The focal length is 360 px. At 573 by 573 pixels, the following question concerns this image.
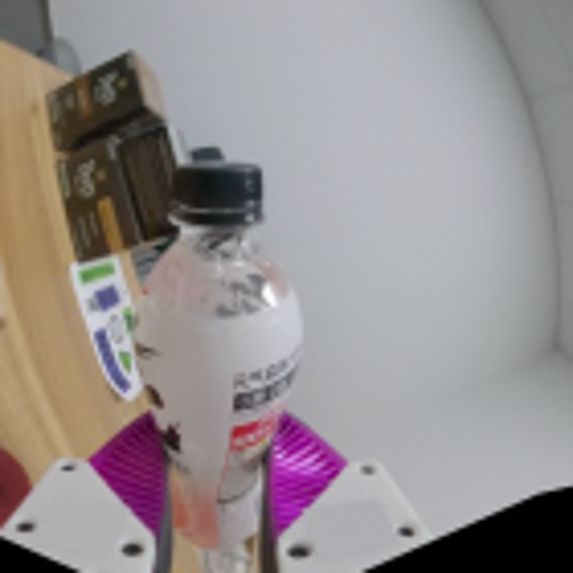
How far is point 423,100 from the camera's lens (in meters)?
1.533

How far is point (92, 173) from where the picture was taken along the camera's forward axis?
15.05 inches

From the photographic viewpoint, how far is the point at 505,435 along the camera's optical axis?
139.9 centimetres

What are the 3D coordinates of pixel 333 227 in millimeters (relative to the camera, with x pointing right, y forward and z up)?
(225, 1650, 273)

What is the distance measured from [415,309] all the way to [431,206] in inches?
20.18

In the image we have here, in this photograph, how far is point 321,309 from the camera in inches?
68.05

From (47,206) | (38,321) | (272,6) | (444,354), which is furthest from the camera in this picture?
(444,354)

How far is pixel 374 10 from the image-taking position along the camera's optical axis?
1413mm

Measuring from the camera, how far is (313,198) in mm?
1619

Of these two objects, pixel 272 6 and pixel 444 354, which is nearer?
pixel 272 6

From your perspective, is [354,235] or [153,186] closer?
[153,186]

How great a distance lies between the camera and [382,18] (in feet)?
4.673

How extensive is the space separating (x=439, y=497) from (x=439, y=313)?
92.9 centimetres

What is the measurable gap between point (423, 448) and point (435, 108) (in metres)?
1.687

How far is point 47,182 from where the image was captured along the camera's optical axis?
1.178 ft

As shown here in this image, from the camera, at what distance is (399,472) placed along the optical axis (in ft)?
4.892

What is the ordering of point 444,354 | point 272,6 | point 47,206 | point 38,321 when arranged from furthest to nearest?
point 444,354 > point 272,6 > point 47,206 > point 38,321

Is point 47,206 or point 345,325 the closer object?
point 47,206

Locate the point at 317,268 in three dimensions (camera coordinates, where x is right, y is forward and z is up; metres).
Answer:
(0.147, 1.686, 0.086)

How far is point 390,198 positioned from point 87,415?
1.583 meters

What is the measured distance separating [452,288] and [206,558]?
5.449 feet

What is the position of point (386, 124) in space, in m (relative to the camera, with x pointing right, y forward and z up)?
(0.512, 1.558, 0.761)

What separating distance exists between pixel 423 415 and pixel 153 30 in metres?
2.530
